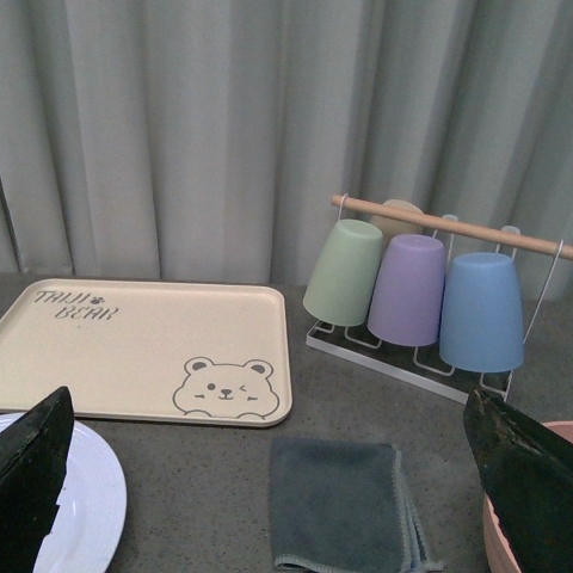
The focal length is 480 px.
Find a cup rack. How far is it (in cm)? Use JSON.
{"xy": [419, 367], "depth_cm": 55.9}
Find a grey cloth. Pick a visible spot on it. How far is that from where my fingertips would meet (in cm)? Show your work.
Where the fingertips would meet: at (257, 399), depth ~ 10.0 cm
Grey cloth: at (343, 512), depth ~ 39.3 cm
Forward = object depth - fingertip depth = 39.3 - 10.0 = 29.3 cm
Right of the fingertips ~ 9.4 cm
Down from the fingertips ~ 16.1 cm
Straight-line distance = sqrt(forward**2 + right**2 + down**2) = sqrt(29.3**2 + 9.4**2 + 16.1**2) = 34.7 cm
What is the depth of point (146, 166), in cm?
65.8
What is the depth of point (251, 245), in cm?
72.7
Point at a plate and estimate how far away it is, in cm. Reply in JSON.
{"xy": [82, 540], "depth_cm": 35.8}
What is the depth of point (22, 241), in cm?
72.9
